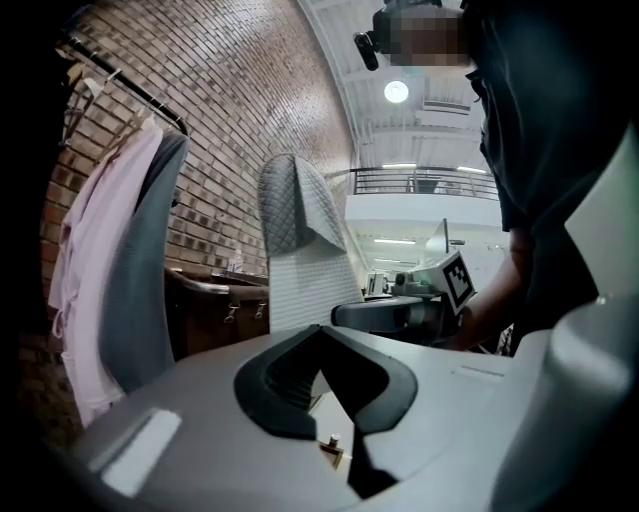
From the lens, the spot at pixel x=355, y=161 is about 384 cm away.
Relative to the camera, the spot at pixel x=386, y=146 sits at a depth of 387 cm.
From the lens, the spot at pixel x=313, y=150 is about 166 cm away.
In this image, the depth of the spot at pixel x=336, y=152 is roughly 254 cm.
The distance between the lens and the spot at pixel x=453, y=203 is 238 cm.
